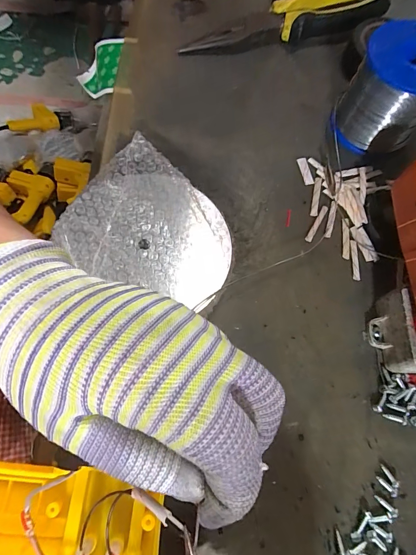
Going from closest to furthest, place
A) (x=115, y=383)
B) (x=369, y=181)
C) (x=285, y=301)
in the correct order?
1. (x=115, y=383)
2. (x=285, y=301)
3. (x=369, y=181)

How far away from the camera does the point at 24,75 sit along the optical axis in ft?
4.066

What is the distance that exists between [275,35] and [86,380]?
0.344m

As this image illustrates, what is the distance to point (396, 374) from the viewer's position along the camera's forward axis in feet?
0.737

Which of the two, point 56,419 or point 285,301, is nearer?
point 56,419

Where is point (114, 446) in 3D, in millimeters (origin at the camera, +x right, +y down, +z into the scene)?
(-35, 64, 121)

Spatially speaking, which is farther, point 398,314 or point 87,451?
point 398,314

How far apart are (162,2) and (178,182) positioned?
0.210 meters

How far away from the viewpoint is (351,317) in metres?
0.241

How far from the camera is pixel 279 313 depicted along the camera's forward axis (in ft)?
0.779

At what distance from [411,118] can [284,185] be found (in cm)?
10.1

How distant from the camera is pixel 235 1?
31.4 centimetres

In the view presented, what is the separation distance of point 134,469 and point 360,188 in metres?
0.255

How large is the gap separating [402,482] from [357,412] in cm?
4.7

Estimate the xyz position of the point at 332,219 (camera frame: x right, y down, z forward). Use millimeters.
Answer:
(96, -44, 263)

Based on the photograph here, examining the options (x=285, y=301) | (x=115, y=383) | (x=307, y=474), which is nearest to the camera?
(x=115, y=383)

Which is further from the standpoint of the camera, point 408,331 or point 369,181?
point 369,181

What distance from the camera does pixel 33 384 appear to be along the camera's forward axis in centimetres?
11.4

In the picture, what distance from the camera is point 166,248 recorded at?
0.733 feet

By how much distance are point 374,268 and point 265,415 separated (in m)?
0.174

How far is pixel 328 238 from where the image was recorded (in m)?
0.258

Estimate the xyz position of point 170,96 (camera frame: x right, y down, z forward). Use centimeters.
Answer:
(-3.2, -15.2, 28.6)

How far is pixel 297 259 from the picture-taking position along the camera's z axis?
0.822 ft
